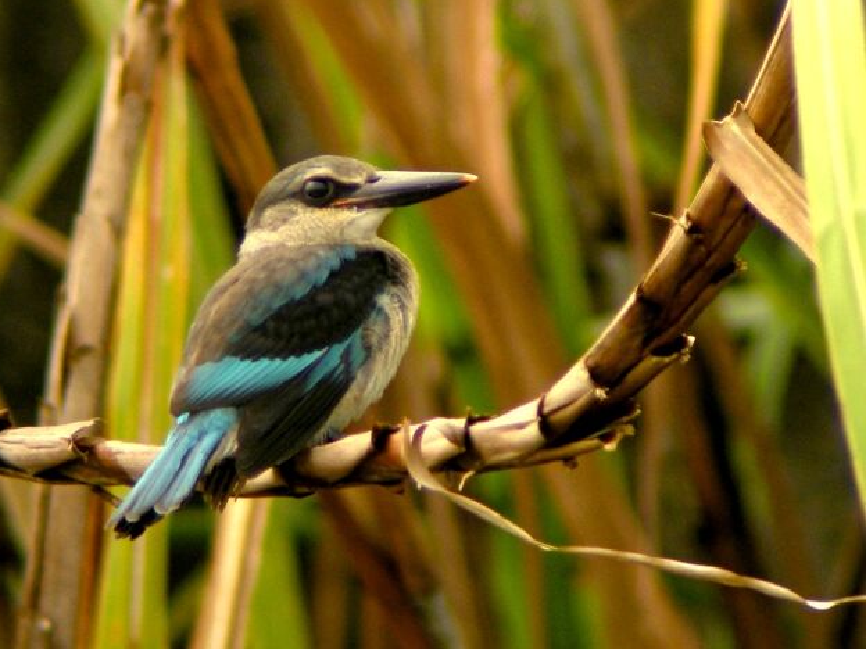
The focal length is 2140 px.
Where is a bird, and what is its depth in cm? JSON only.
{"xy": [287, 333], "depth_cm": 80.0}
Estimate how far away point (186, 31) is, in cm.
85.2
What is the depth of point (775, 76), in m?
0.553
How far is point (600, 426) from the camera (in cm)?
56.4
